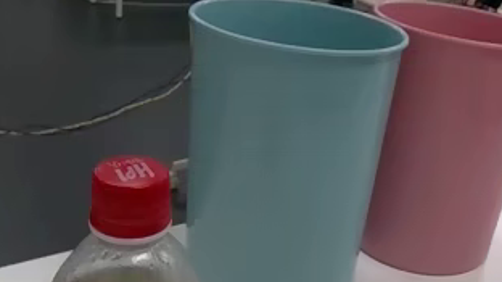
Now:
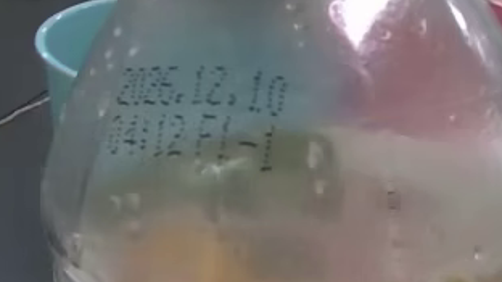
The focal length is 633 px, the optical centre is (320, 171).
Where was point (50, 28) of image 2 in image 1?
[194, 5]
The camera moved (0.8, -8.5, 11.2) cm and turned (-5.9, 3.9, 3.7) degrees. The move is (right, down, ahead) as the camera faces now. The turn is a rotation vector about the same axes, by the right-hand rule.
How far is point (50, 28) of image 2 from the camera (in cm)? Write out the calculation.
In image 1: (194, 5)
Lens distortion: small
With the camera's turn undone = (194, 5) rotated by (5.9, -3.9, -3.7) degrees = (130, -60)
Parallax in y = -60 − 28 = -88 px
Pixels from centre = -60 − 171 = -231 px
Depth = (focal length × move down − pixels from centre × move ahead) / parallax = (633 × (-8.5) − (-231) × 11.2) / (-88) = (-5380.5 − (-2587.2)) / (-88) = -2793.3 / (-88) = 31.7 cm
